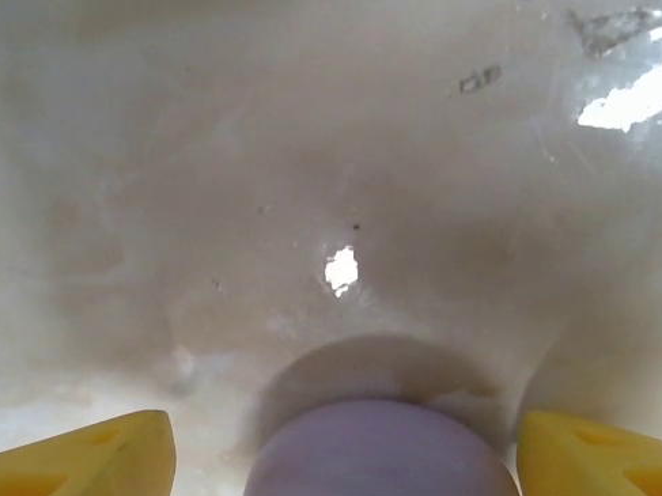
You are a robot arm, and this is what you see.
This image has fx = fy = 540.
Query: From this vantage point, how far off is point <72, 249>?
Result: 8.8 cm
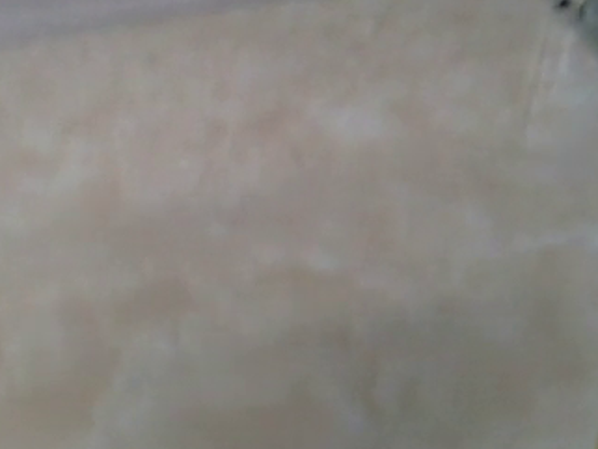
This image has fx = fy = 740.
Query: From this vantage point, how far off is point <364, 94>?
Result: 39.5 cm
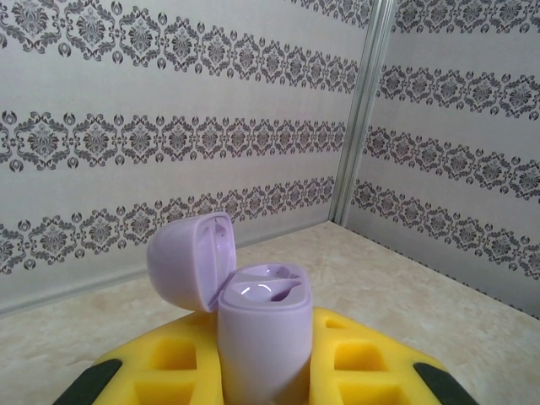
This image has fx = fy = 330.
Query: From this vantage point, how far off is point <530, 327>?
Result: 51.3 cm
